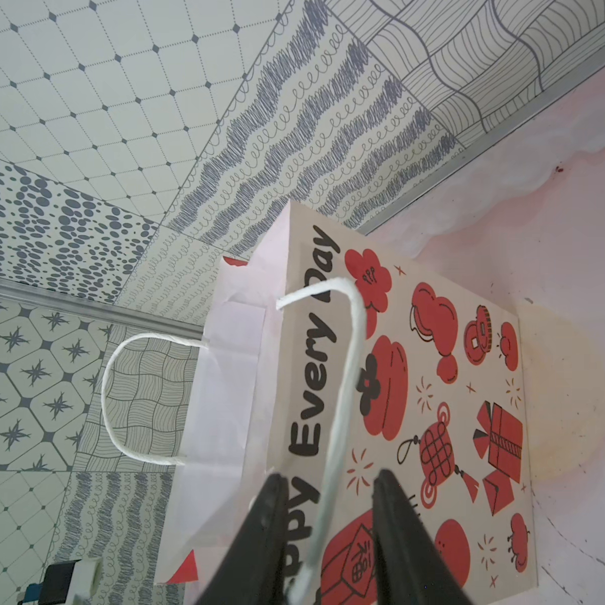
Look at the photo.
So is the bag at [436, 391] left of the fingers, or right of them?
Right
What's the forward offset of the bag from the fingertips along the tool axis (millimeters)?
116 mm
